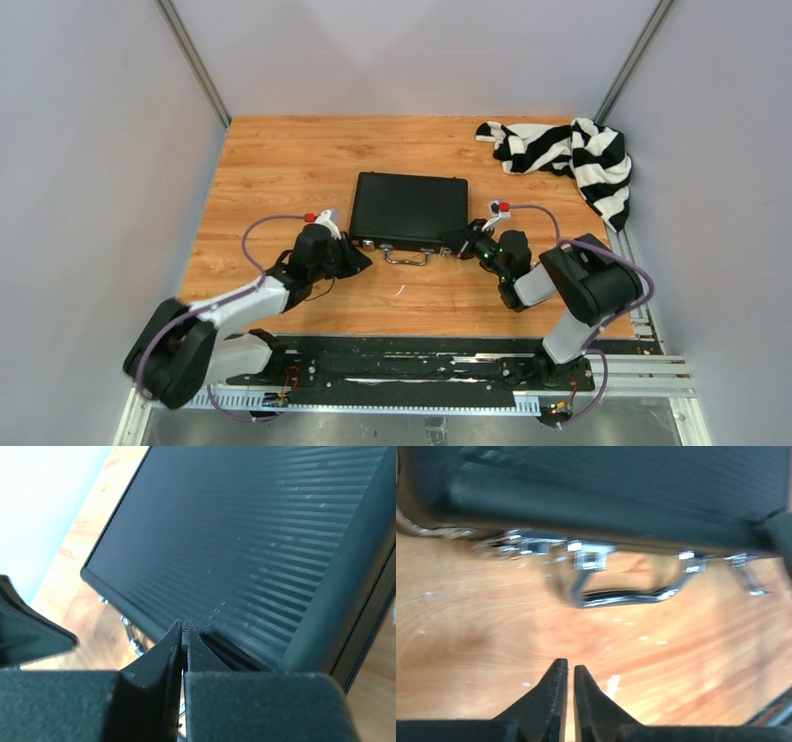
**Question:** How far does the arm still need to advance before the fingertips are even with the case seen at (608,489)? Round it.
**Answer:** 2 inches

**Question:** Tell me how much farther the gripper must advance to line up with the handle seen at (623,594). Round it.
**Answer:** 4 inches

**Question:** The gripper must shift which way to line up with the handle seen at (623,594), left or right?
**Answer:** right

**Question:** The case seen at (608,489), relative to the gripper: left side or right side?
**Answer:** right

